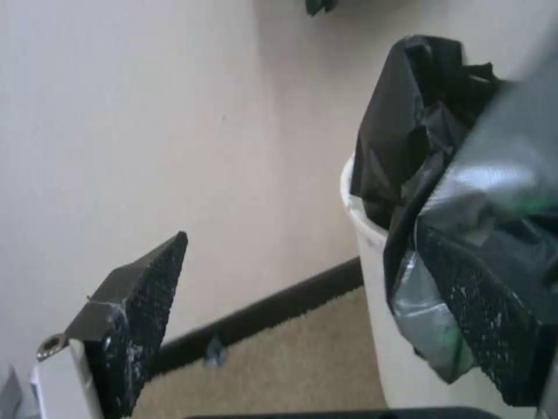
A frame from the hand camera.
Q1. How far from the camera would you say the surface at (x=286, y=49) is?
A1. 422 millimetres

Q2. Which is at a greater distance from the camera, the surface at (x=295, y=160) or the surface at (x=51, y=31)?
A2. the surface at (x=295, y=160)

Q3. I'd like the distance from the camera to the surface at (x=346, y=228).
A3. 555 millimetres

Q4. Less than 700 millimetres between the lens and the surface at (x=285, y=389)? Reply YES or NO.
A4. YES

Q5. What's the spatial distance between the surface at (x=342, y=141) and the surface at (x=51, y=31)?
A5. 424 millimetres

